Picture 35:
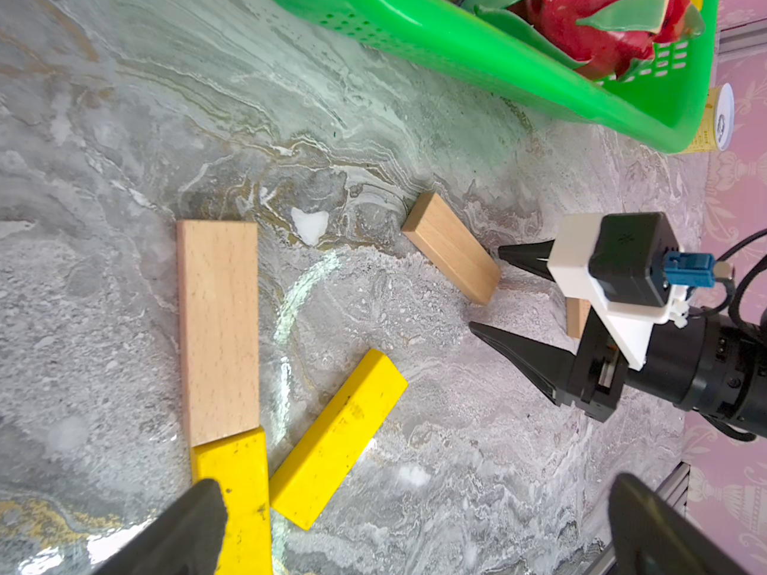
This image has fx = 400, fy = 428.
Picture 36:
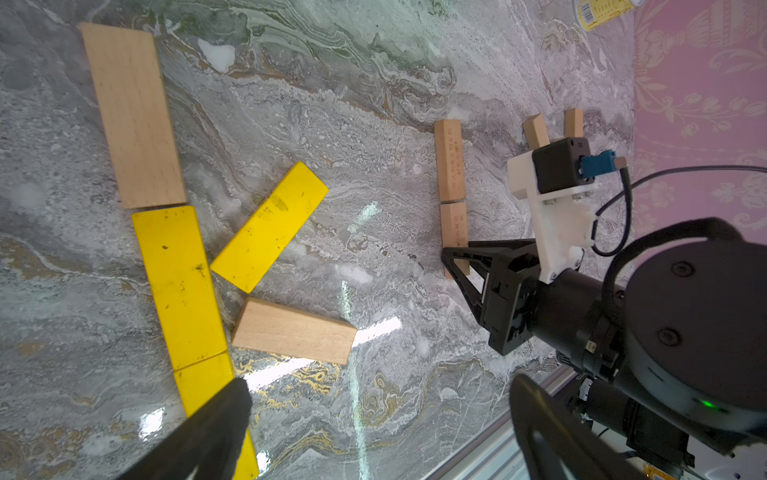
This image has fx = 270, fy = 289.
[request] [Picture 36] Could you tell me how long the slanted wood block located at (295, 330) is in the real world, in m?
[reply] approx. 0.089 m
